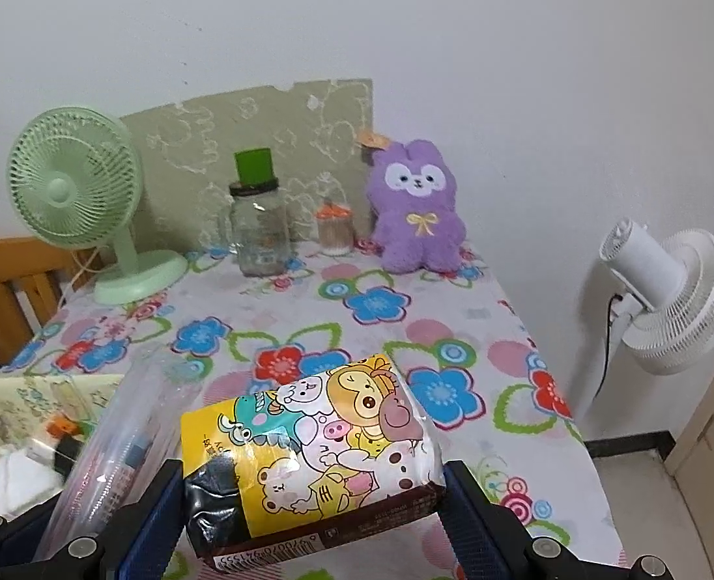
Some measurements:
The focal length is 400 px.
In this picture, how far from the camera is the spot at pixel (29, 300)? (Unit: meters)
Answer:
0.708 m or so.
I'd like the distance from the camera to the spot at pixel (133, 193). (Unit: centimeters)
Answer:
That's 47.4 cm.
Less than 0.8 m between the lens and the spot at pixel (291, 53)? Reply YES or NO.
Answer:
YES.
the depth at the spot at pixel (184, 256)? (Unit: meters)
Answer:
Estimated at 0.698 m.
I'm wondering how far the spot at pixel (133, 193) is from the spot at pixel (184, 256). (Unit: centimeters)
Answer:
About 23.7 cm apart.
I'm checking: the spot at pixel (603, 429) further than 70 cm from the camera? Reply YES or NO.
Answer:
YES.
